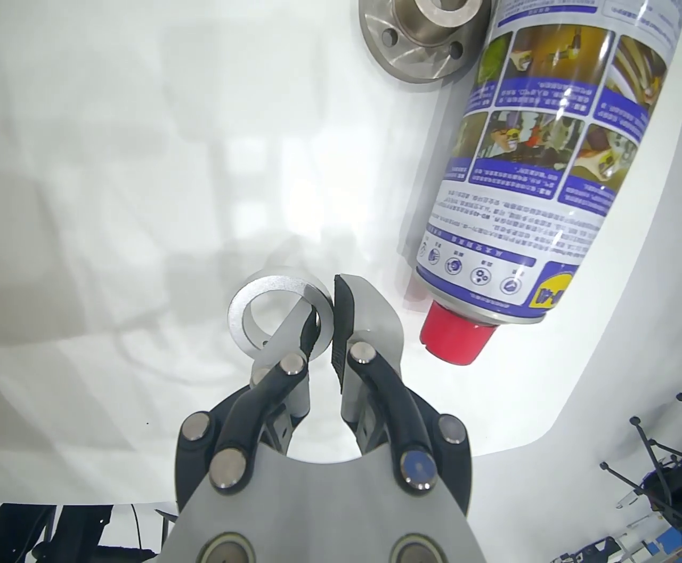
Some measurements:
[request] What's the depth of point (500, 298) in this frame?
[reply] 3.9 in or so.
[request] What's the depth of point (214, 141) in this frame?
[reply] 4.6 in or so.
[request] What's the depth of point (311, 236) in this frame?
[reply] 5.6 in or so.
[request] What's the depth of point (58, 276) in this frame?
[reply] 5.4 in or so.
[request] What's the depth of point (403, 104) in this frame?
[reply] 4.6 in or so.
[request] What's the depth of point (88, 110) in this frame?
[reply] 4.1 in or so.
